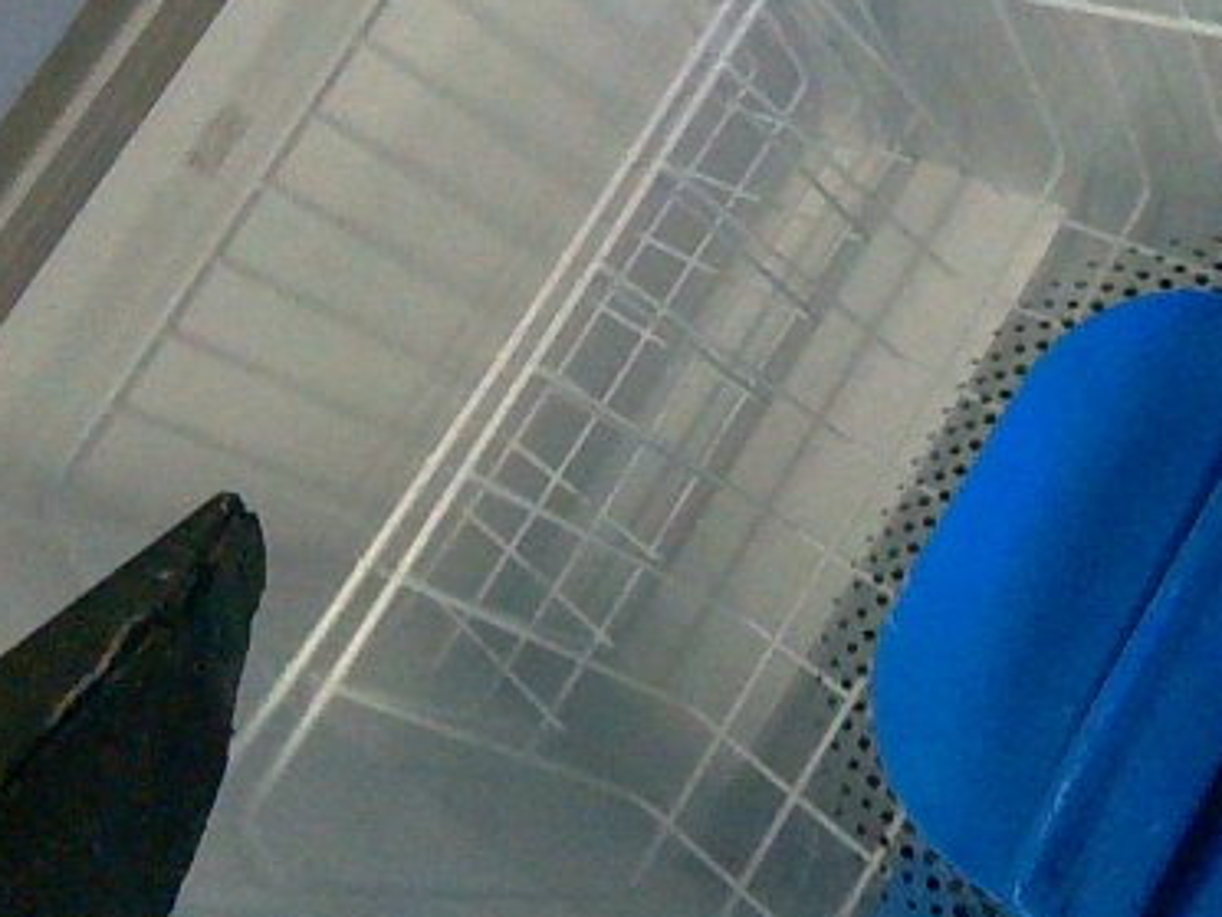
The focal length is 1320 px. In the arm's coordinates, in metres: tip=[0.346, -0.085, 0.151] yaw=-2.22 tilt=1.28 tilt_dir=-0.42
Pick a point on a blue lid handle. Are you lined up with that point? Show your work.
Blue lid handle: at (1161, 616)
Going straight down, the gripper lands at: (1058, 763)
Error right in the picture ≈ 0.014 m
Error up in the picture ≈ 0.013 m
Picture right, in the arm's axes = (cos(yaw), sin(yaw)) = (cos(-2.22), sin(-2.22)) = (-0.605, -0.797)
Picture up, in the arm's axes = (-sin(yaw), cos(yaw)) = (0.797, -0.605)
Move = error right × picture right + error up × picture up = 0.014 × (-0.605, -0.797) + 0.013 × (0.797, -0.605) = (0.002, -0.019) m
Target = tip + move = (0.346, -0.085) + (0.002, -0.019) = (0.348, -0.104) m
Distance to move = √(0.002² + (-0.019)²) = 0.019 m
Lined up (within 0.02 m)? 0.019 < 0.02, so yes
